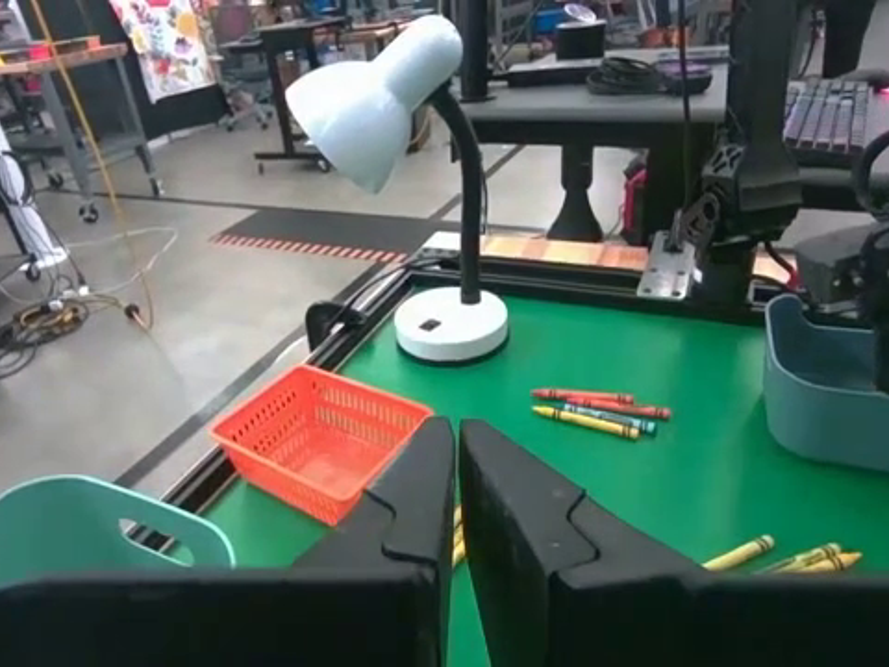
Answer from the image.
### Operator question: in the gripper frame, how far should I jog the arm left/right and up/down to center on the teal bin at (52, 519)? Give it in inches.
9 in to the left; 7 in down.

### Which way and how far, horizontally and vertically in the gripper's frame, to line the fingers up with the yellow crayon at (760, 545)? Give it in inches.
9 in to the right; 8 in down.

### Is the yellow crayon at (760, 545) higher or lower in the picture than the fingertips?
Lower.

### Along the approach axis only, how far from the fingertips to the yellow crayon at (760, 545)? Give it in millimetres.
Around 229 mm.

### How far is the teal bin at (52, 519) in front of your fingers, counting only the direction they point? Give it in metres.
Around 0.21 m.

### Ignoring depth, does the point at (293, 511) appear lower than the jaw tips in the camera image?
Yes.

